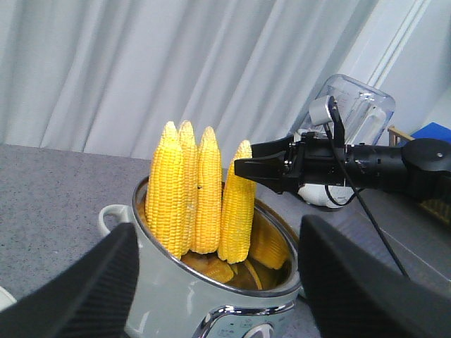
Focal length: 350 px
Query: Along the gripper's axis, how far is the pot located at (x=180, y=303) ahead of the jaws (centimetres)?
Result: about 16.9 centimetres
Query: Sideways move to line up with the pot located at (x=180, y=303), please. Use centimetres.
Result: 3.4 centimetres to the left
